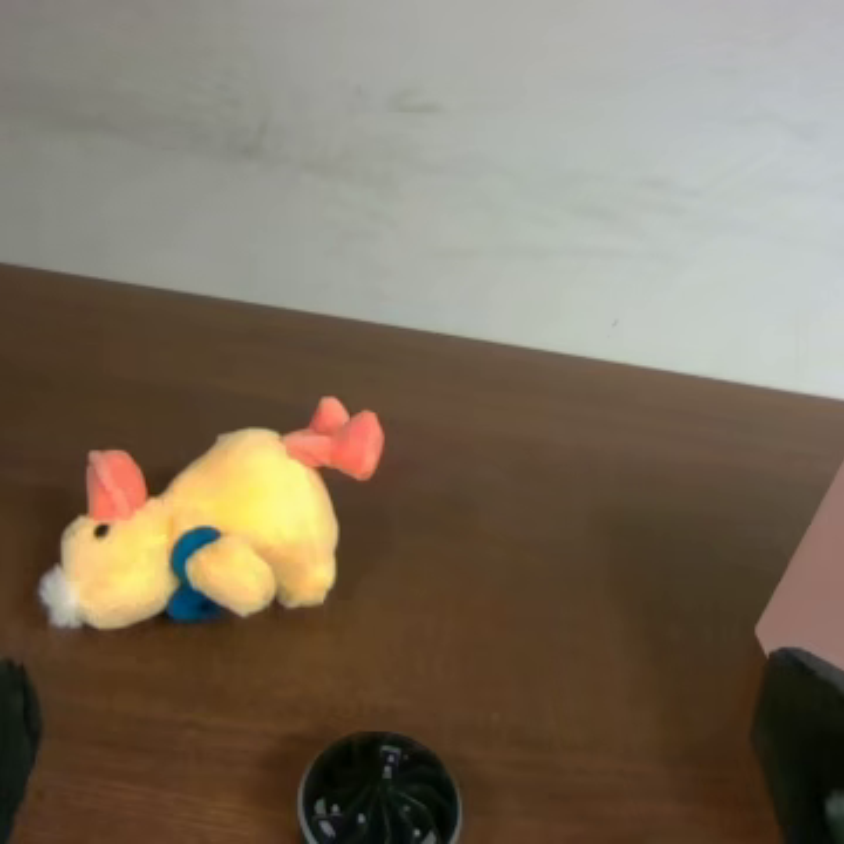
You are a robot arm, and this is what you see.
- Suppose a light puff of air blows the yellow plush toy slightly toward the camera's left. Do the yellow plush toy and the black disc end up further apart or closer together?
- further apart
- Which side of the yellow plush toy is its near side to the gripper, left or right, as the camera sees it?
- right
